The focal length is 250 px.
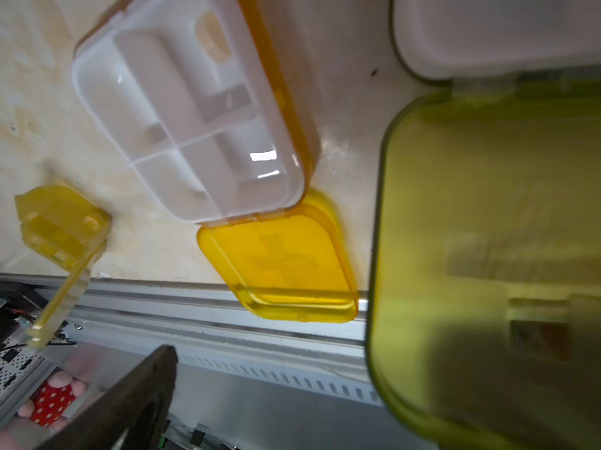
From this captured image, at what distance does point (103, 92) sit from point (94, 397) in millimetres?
821

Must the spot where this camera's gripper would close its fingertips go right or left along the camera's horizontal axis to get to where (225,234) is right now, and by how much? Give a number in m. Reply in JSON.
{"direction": "left", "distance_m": 0.036}

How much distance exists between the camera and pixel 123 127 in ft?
0.301

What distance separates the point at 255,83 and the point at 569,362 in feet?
0.340

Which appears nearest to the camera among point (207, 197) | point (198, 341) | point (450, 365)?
point (450, 365)

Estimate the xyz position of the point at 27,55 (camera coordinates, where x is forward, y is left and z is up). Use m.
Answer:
(0.101, 0.113, 0.065)

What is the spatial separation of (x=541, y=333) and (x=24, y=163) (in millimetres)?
246

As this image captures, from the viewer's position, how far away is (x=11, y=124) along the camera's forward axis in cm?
12.9

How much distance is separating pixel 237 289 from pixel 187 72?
109mm

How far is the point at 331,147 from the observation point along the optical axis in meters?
0.091

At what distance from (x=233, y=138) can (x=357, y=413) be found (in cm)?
25.5

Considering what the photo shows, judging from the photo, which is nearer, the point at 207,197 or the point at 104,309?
the point at 207,197

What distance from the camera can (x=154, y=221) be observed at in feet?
0.480

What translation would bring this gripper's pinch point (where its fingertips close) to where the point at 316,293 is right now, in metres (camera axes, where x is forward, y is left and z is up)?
(0.047, -0.010, 0.014)

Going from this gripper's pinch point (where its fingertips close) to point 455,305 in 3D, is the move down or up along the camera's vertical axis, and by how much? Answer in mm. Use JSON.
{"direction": "up", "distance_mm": 31}

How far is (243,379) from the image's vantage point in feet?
0.880

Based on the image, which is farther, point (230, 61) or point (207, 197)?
point (207, 197)

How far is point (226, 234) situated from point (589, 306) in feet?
0.408

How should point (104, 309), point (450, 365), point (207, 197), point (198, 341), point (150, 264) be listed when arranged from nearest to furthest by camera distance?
point (450, 365) < point (207, 197) < point (150, 264) < point (198, 341) < point (104, 309)

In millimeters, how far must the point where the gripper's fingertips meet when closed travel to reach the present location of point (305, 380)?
148

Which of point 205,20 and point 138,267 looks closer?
point 205,20

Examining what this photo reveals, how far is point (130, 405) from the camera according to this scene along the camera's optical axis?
0.073 m

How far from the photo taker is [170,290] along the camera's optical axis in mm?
193

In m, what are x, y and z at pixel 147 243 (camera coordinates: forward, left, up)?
(0.163, 0.101, -0.011)

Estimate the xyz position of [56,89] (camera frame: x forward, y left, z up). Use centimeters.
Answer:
(10.7, 10.7, 5.5)

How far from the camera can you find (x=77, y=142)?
12.4cm

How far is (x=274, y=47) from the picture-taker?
7.5 cm
